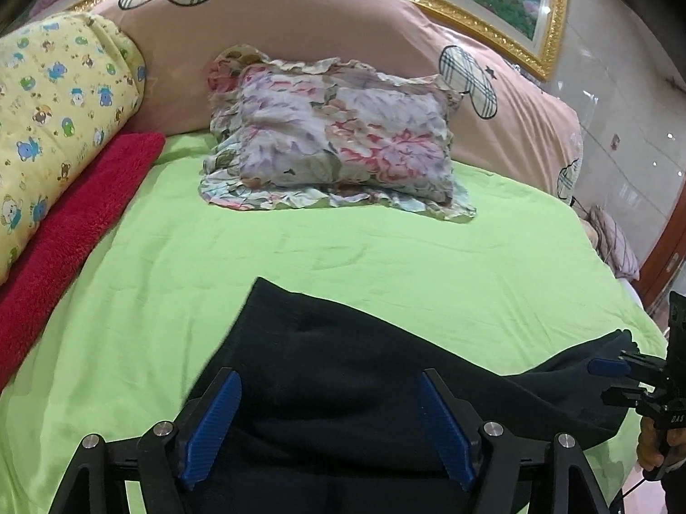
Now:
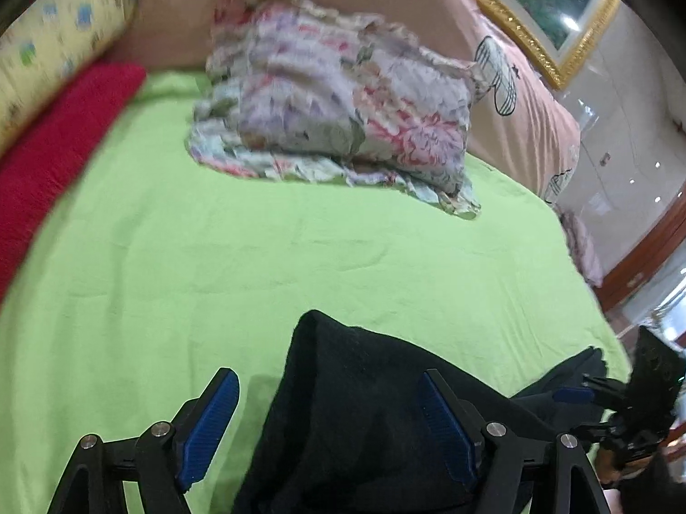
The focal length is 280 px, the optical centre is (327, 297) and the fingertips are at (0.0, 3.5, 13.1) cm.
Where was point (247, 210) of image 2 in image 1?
[243, 233]
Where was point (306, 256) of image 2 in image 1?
[286, 261]
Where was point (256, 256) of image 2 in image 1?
[246, 263]
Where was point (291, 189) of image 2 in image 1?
[281, 214]
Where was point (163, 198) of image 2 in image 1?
[181, 229]
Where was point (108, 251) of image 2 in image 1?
[139, 263]
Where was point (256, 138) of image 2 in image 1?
[253, 179]
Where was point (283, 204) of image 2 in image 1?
[273, 226]
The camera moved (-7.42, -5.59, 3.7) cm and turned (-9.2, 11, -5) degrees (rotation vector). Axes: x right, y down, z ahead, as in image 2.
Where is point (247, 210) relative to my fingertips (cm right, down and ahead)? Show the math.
In image 1: (243, 233)
Lens distortion: small
With the camera's turn undone = (243, 233) rotated by (9.2, -11, 5) degrees = (182, 165)
Shift in x = 182 - 247 = -65 px
Pixels from centre = 182 - 327 = -145 px
Depth = (focal length * move right - pixels from centre * move ahead) / shift = (280 * (-7.42) - (-145) * 3.7) / (-65) = (-2077.6 - (-536.5)) / (-65) = -1541.1 / (-65) = 23.7 cm
Right of the camera ≈ -7.3 cm
Down from the camera ≈ -7.8 cm
From the fingertips = (right, down, depth) - fingertips = (-7.3, -7.8, 23.7) - (0.0, 3.5, 13.1) = (-7.3, -11.3, 10.6) cm
Between the fingers? no
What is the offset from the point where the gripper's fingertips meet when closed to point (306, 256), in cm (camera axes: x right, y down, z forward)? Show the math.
In image 1: (286, 261)
Lens distortion: small
With the camera's turn undone = (286, 261) rotated by (9.2, -11, 5) degrees = (232, 205)
Shift in x = 232 - 306 = -74 px
Pixels from centre = 232 - 327 = -95 px
Depth = (focal length * move right - pixels from centre * move ahead) / shift = (280 * (-7.42) - (-95) * 3.7) / (-74) = (-2077.6 - (-351.5)) / (-74) = -1726.1 / (-74) = 23.3 cm
Right of the camera = (x - centre x) * depth / focal length = (306 - 327) * 23.3 / 280 = -1.7 cm
Down from the camera = (y - centre y) * depth / focal length = (256 - 297) * 23.3 / 280 = -3.4 cm
From the fingertips = (right, down, depth) - fingertips = (-1.7, -3.4, 23.3) - (0.0, 3.5, 13.1) = (-1.7, -6.9, 10.2) cm
Between the fingers? no
